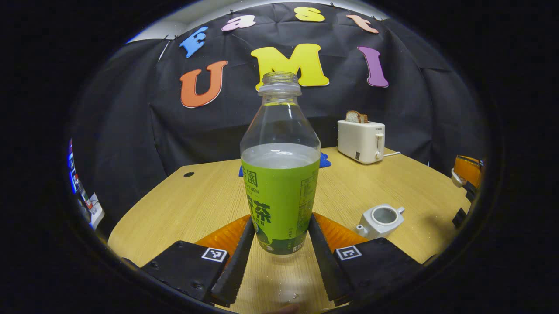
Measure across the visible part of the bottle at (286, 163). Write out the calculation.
True size ≈ 5.3 cm
Edge pixels: (241, 163), (319, 163)
Size in the image = 319 − 241 = 78 px
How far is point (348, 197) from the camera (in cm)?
27.3
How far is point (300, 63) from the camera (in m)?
0.48
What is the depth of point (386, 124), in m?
0.55
